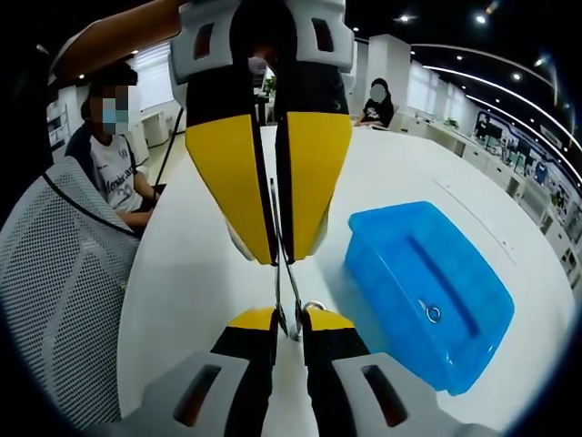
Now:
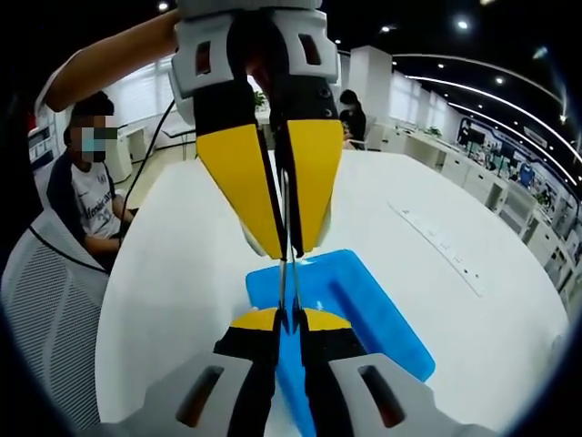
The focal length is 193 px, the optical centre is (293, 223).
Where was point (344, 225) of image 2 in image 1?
[401, 191]
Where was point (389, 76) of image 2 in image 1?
[408, 66]
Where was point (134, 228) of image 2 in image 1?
[170, 189]
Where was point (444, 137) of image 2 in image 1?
[461, 129]
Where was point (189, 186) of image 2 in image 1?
hidden
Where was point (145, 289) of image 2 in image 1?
[193, 249]
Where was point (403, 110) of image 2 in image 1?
[421, 100]
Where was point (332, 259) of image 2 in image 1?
[416, 209]
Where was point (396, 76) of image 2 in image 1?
[415, 65]
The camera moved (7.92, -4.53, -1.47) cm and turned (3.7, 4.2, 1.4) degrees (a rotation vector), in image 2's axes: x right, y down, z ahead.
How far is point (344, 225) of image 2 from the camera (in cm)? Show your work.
Same point in image 1: (401, 191)
Lens distortion: too large to triangulate
Estimated depth ≈ 33.8 cm
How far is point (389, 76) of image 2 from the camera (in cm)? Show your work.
Same point in image 1: (408, 66)
Lens distortion: too large to triangulate
Estimated depth ≈ 303.1 cm
